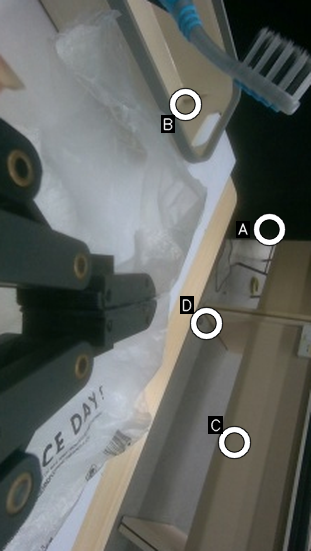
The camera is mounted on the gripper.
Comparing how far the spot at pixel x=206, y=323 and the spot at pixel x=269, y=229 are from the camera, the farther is the spot at pixel x=206, y=323.
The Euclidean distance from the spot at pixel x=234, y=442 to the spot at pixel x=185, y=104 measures 1.49 meters.
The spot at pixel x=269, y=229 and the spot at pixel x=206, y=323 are 0.84 meters apart.
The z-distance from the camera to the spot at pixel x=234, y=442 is 1.46 meters.
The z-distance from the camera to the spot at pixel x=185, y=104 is 0.46 meters.
